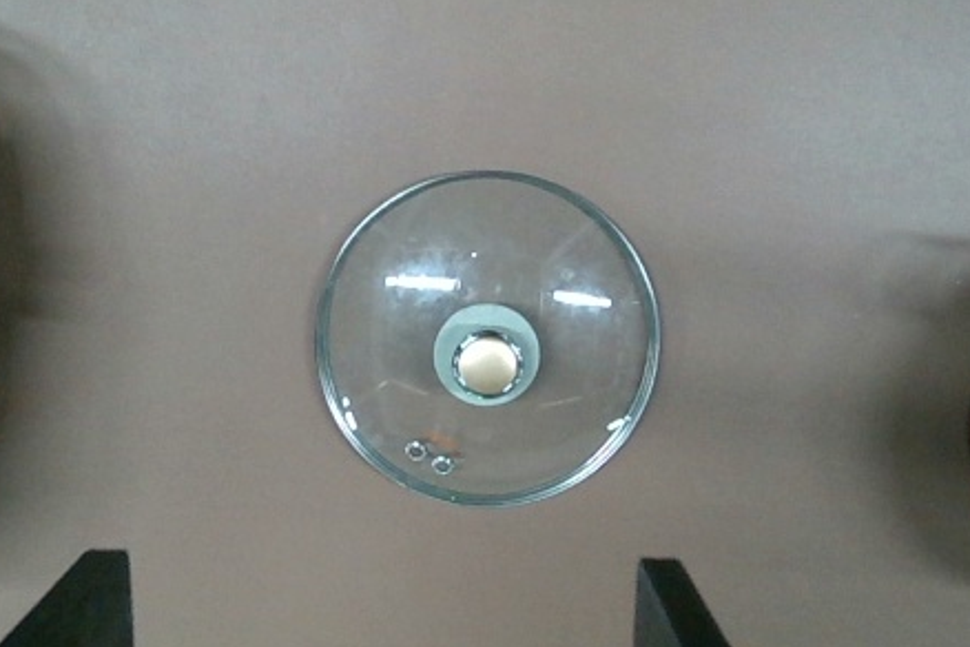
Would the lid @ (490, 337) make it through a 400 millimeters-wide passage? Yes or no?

yes

